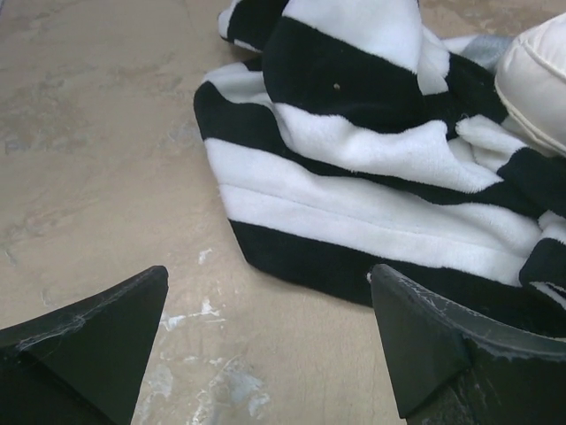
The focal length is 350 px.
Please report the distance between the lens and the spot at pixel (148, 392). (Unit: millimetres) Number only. 203
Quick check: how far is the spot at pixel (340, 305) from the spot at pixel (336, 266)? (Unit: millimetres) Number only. 26
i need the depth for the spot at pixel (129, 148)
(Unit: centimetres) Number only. 29.8
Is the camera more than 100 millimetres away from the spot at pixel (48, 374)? No.
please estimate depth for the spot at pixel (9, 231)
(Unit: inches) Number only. 10.3
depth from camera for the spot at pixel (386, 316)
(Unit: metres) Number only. 0.126
